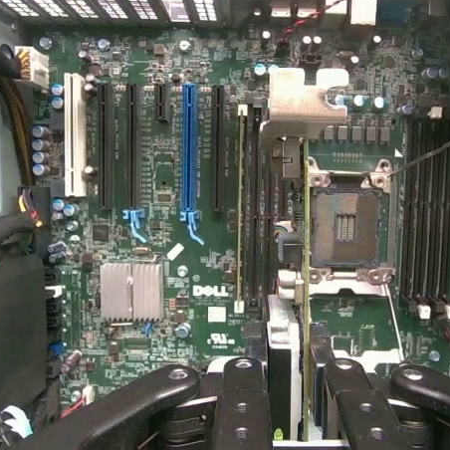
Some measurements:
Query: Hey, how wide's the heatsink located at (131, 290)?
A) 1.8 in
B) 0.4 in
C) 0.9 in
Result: A
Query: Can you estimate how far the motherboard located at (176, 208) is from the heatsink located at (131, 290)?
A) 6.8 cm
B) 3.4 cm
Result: A
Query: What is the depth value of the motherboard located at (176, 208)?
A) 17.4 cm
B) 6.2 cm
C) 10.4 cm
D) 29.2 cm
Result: D
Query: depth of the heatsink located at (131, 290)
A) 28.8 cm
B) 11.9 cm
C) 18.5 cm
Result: A
